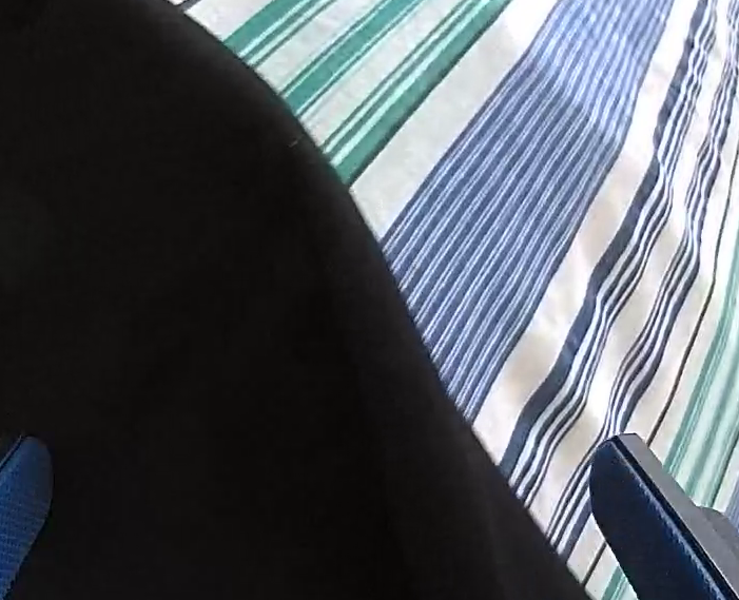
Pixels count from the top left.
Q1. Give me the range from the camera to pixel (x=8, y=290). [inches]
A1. About 4.6 inches.

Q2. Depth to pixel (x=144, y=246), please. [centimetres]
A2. 12.5 centimetres or so.

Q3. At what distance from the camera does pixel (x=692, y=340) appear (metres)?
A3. Roughly 0.223 metres.

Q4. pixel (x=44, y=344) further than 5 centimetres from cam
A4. yes

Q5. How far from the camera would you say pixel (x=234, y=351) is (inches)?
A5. It's 5.0 inches away.

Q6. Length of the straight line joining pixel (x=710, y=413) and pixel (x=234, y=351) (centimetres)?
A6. Looks like 19.2 centimetres.

